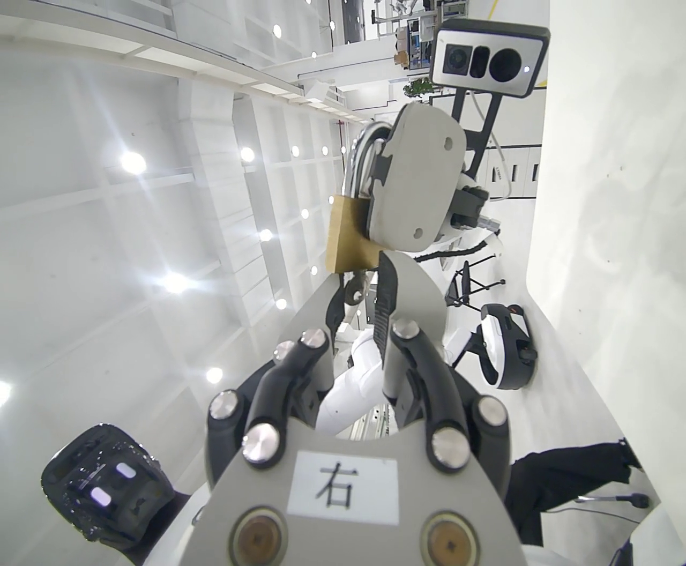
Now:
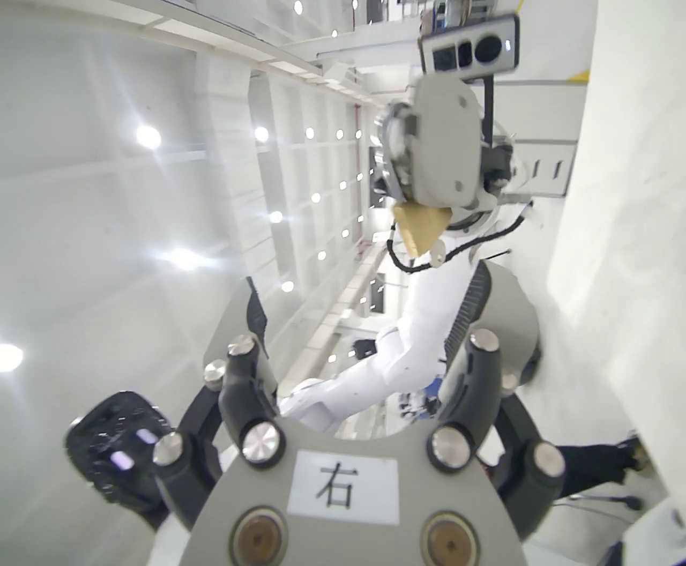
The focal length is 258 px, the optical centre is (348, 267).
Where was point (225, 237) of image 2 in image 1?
[215, 259]
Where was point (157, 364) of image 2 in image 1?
[150, 392]
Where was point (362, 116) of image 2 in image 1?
[346, 132]
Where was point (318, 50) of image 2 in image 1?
[299, 71]
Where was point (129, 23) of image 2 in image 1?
[111, 53]
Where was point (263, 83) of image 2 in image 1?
[247, 105]
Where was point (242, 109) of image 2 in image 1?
[227, 131]
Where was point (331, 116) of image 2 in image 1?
[315, 133]
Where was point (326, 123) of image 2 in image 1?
[310, 140]
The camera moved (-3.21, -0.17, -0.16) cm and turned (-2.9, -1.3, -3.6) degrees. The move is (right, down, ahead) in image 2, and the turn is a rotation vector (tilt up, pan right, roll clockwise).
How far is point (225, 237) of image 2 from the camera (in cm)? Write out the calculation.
Match in image 1: (215, 259)
Lens distortion: small
Without the rotation = (215, 259) rotated by (2.9, 1.3, 3.6) degrees = (223, 238)
Shift in x = 223 - 225 = -2 px, too small to triangulate
Depth ≈ 349.8 cm
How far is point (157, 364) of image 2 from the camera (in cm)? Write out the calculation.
Match in image 1: (150, 392)
Lens distortion: too large to triangulate
Depth ≈ 275.5 cm
